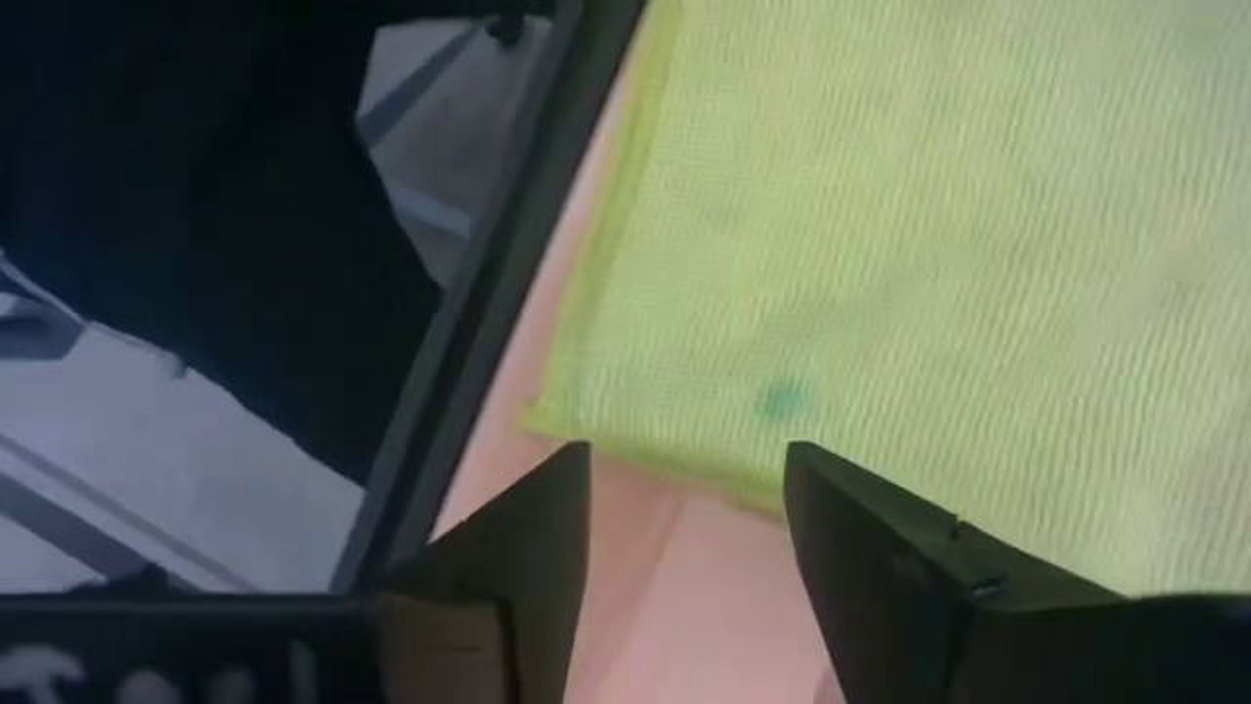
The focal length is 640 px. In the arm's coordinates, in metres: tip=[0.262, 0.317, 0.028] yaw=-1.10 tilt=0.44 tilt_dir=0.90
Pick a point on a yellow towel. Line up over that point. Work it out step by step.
Yellow towel: pixel (913, 266)
Going straight down, the gripper lands at: (704, 441)
Gap right in the image ≈ 0.047 m
Gap up in the image ≈ 0.039 m
Image right, in the arm's axes = (cos(yaw), sin(yaw)) = (cos(-1.10), sin(-1.10)) = (0.454, -0.891)
Image up, in the arm's axes = (-sin(yaw), cos(yaw)) = (0.891, 0.454)
Move = gap right * image right + gap up * image up = 0.047 * (0.454, -0.891) + 0.039 * (0.891, 0.454) = (0.056, -0.024) m
New position = tip + move = (0.262, 0.317) + (0.056, -0.024) = (0.318, 0.293) m
Distance to move = sqrt(0.056^2 + (-0.024)^2) = 0.061 m
Lined up before moving (within 0.02 m)? 0.061 >= 0.02, so no
